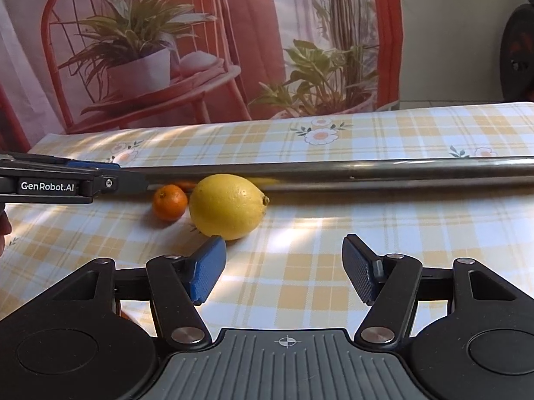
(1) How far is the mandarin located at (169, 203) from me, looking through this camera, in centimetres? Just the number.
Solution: 28.3
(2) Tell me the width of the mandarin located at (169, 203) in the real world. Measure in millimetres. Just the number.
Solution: 35
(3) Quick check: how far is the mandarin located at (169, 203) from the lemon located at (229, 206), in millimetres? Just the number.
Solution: 78
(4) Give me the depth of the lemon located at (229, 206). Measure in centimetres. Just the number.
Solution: 23.8
